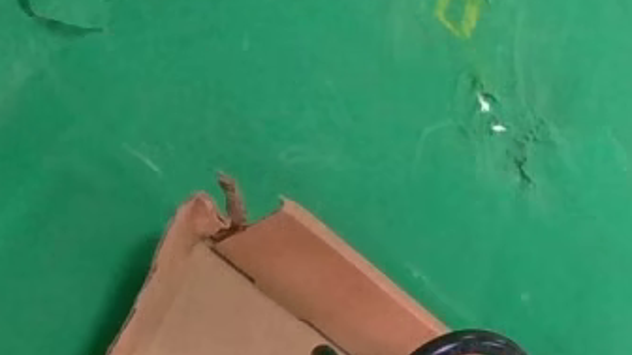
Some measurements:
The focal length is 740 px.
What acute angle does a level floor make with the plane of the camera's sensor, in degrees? 40°.
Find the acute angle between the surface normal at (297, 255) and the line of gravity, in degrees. 81°.
